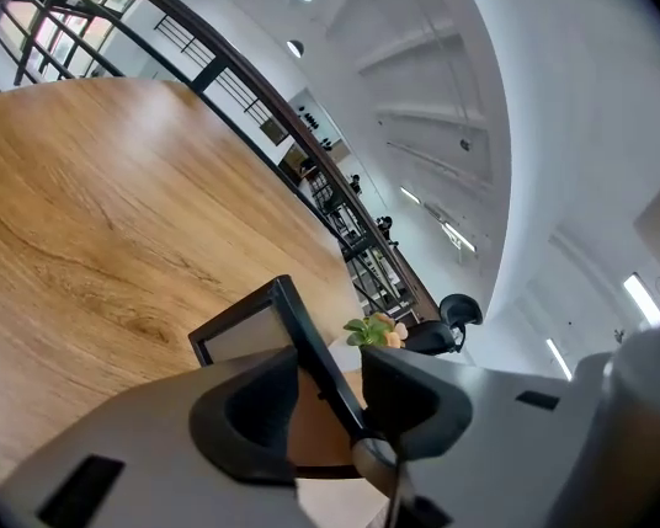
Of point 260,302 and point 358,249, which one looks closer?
point 260,302

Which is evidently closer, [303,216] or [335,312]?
[335,312]

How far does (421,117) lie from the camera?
3.194m

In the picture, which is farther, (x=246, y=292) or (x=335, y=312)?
(x=335, y=312)

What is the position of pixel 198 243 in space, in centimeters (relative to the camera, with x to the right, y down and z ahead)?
(-17.9, -2.8, 22.1)

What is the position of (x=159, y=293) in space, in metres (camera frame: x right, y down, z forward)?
(-0.169, 0.031, 0.144)

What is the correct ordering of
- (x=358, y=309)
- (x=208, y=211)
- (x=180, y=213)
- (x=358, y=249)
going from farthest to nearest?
(x=358, y=249) → (x=358, y=309) → (x=208, y=211) → (x=180, y=213)

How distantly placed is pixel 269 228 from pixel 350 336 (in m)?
0.299

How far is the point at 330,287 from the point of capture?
0.557 meters

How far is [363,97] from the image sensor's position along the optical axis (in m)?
4.056

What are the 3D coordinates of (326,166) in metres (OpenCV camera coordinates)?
(-0.014, -0.470, 0.831)

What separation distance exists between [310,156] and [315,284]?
65.1 cm

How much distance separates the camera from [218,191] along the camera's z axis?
0.317m

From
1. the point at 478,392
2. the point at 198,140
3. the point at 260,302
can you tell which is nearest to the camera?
the point at 478,392

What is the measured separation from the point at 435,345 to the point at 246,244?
30.74 inches

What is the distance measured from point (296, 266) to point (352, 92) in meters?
5.936

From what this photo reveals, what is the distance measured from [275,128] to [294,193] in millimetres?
5297

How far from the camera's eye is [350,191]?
0.956 m

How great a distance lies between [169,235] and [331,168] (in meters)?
0.818

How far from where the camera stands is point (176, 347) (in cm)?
13.4

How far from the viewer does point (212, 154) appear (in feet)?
1.175

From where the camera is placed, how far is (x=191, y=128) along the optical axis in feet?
1.060

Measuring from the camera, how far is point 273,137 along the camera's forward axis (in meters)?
4.634
